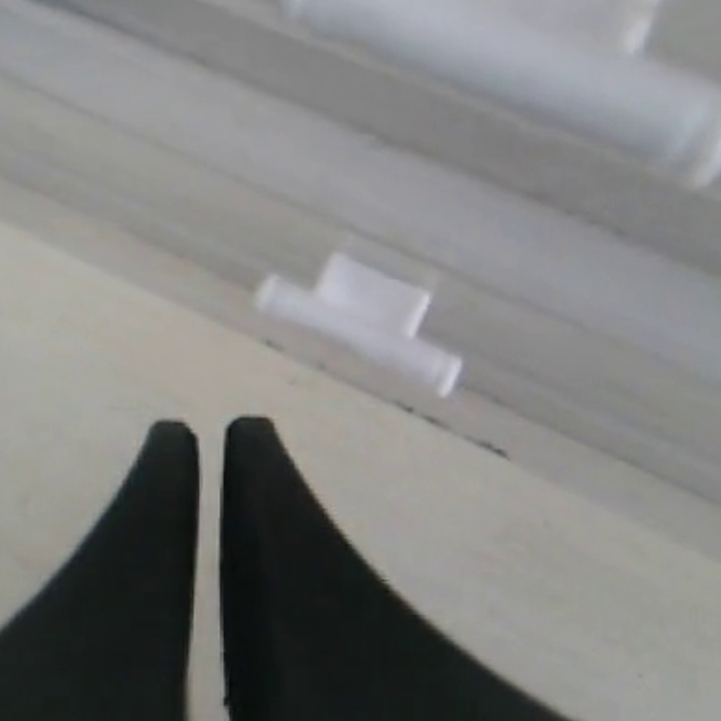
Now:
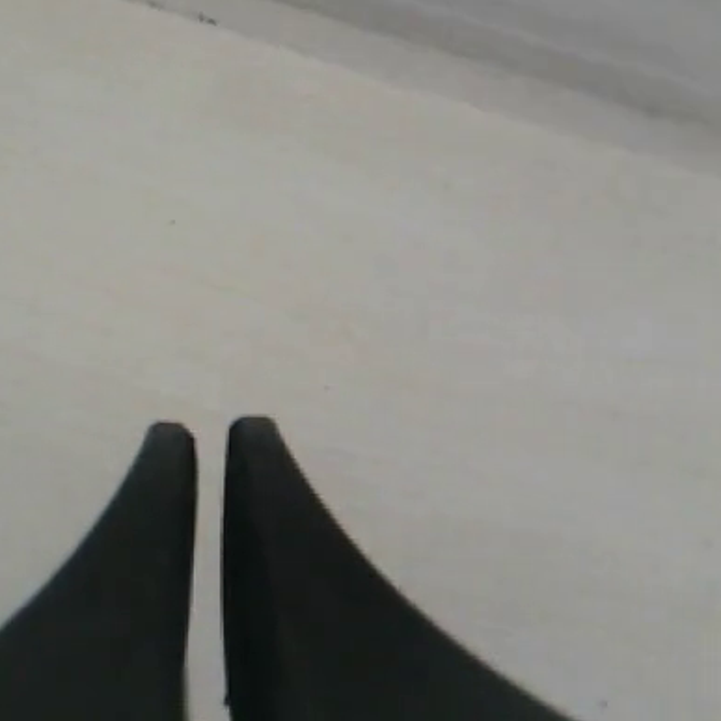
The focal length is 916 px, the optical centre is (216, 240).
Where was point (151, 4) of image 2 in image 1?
[433, 421]
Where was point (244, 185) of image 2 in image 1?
[536, 660]
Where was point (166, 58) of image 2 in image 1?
[448, 487]
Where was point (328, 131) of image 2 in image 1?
[636, 606]
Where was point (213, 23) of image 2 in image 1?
[502, 453]
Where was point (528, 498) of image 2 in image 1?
out of view
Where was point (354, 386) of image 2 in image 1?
out of view
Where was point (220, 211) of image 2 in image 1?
hidden
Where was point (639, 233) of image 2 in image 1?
out of view
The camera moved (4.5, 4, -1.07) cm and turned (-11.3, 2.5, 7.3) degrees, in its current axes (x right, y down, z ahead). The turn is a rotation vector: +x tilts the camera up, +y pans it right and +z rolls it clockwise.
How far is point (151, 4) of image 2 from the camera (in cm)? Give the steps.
Match in image 1: (433, 421)
Lens distortion: small
Corrected for the turn = (433, 421) rotated by (11.3, -2.5, -7.3) degrees = (397, 212)
Disparity in x = 397 - 151 = 246 px
Pixels from centre = 397 - 216 = 181 px
Depth = (focal length × move right - pixels from centre × move ahead) / disparity = (916 × 4.5 - 181 × (-1.07)) / 246 = (4122 - (-193.67)) / 246 = 4315.67 / 246 = 17.5 cm
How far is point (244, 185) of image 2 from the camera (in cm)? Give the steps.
Match in image 1: (536, 660)
Lens distortion: small
Corrected for the turn = (536, 660) rotated by (11.3, -2.5, -7.3) degrees = (509, 416)
Disparity in x = 509 - 244 = 265 px
Pixels from centre = 509 - 216 = 293 px
Depth = (focal length × move right - pixels from centre × move ahead) / disparity = (916 × 4.5 - 293 × (-1.07)) / 265 = (4122 - (-313.51)) / 265 = 4435.51 / 265 = 16.7 cm
